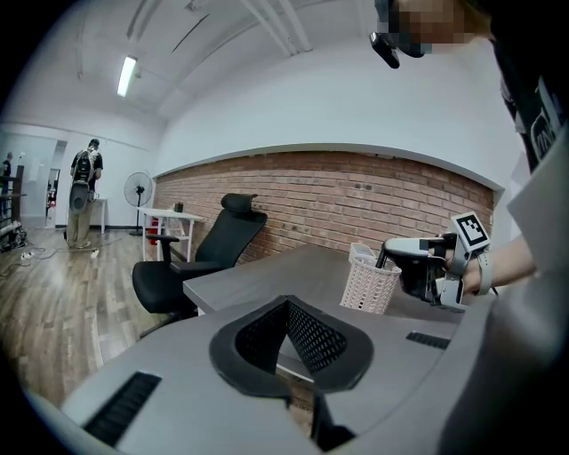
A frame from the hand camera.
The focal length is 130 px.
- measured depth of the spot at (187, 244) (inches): 67.9
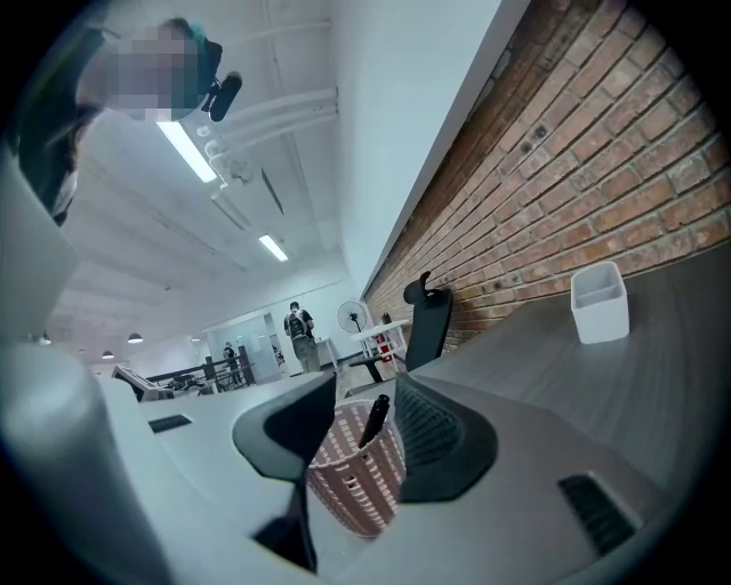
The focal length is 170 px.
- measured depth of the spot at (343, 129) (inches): 51.3
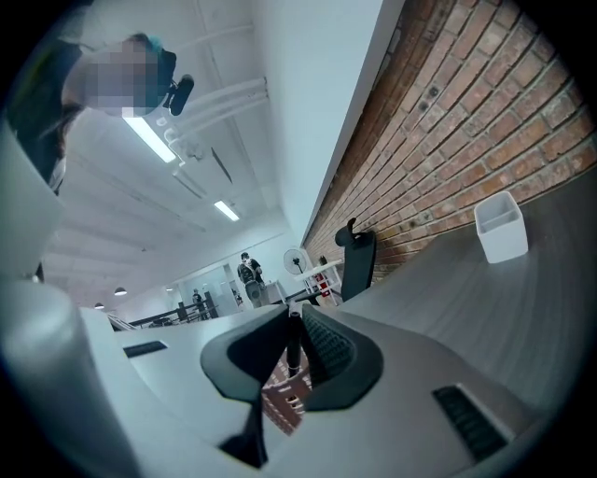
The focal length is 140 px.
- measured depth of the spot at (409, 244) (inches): 27.0
